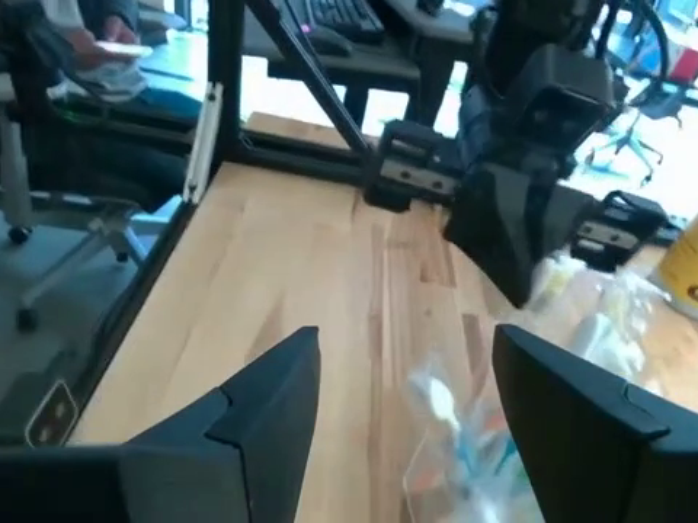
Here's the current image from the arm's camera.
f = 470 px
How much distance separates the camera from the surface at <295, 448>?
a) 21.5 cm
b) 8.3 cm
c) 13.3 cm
b) 8.3 cm

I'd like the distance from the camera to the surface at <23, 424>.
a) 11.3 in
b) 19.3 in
a) 11.3 in

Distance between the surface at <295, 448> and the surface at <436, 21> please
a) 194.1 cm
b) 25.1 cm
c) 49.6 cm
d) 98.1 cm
d) 98.1 cm

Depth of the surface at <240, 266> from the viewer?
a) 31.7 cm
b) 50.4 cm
b) 50.4 cm

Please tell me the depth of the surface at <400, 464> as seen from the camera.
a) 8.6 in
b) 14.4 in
b) 14.4 in

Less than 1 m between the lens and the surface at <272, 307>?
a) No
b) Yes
b) Yes

